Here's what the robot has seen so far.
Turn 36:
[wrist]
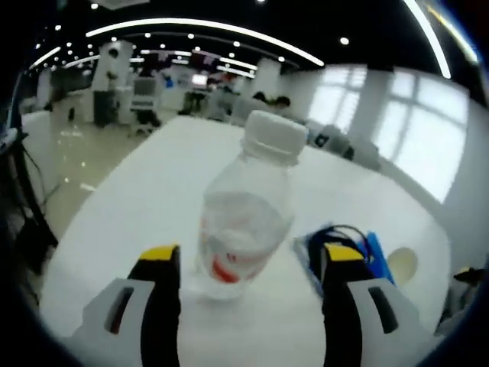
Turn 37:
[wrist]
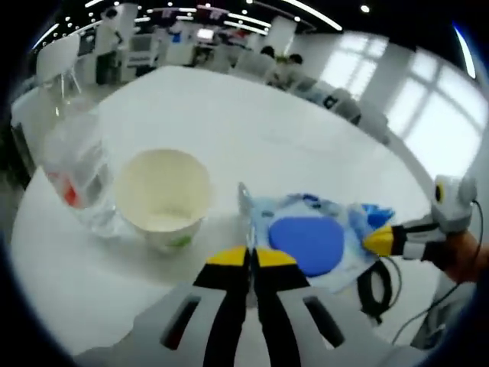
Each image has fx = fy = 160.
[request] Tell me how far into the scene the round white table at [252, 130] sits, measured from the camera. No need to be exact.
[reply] 14 in
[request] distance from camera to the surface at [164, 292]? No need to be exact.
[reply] 4 in
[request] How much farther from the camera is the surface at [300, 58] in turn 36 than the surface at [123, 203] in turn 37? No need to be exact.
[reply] 159 in
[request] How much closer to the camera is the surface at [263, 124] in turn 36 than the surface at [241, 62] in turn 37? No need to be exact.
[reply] 64 in
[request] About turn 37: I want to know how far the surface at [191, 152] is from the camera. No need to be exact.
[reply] 9 in
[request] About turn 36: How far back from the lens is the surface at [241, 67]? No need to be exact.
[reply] 191 in
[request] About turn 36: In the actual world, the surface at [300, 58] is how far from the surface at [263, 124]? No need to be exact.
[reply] 236 in
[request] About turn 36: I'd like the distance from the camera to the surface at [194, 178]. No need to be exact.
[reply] 13 in
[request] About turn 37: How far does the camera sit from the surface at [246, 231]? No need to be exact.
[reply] 7 in
